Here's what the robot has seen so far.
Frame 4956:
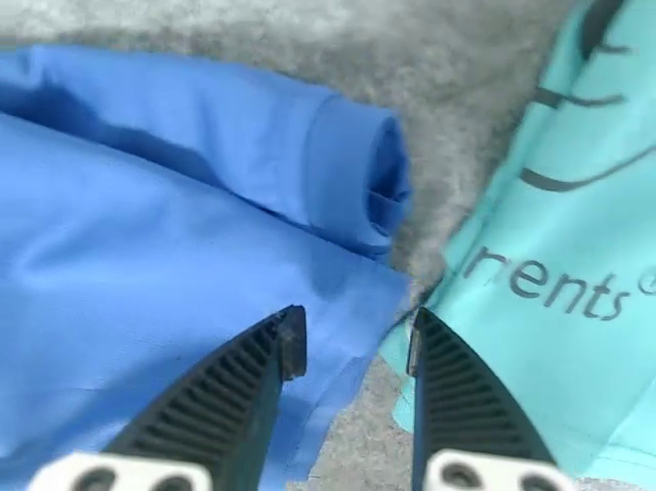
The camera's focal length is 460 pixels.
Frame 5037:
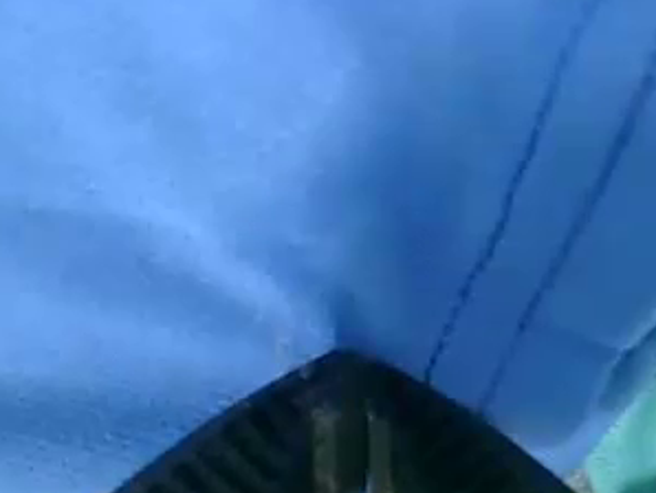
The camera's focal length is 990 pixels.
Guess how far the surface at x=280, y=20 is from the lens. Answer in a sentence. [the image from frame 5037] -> Looking through the camera, the surface at x=280, y=20 is about 11.7 centimeters away.
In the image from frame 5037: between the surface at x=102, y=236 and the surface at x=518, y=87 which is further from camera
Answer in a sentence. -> Of the surface at x=102, y=236 and the surface at x=518, y=87, the one sitting further away is the surface at x=102, y=236.
